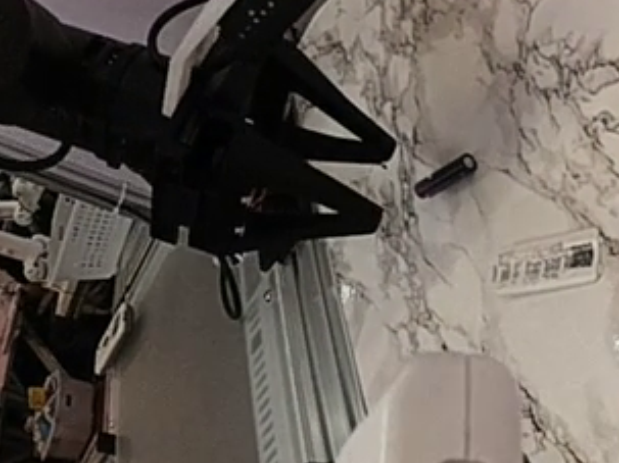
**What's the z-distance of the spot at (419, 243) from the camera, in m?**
0.391 m

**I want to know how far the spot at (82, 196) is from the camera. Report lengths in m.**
0.854 m

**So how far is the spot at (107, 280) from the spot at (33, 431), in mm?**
1655 mm

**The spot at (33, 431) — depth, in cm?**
249.3 cm

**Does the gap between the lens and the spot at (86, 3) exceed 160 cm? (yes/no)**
No

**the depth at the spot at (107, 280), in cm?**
116.5 cm

